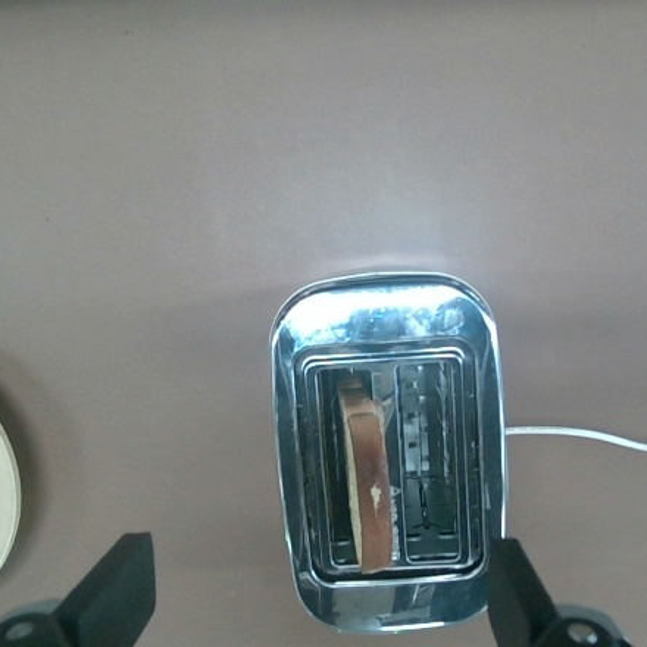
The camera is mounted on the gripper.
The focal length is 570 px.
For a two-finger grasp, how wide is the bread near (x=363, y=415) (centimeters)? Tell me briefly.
Close to 2.3 cm.

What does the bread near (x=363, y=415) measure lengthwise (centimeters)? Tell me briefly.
12.4 cm or so.

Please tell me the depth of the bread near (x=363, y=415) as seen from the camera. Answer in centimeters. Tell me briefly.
Maybe 34.5 cm.

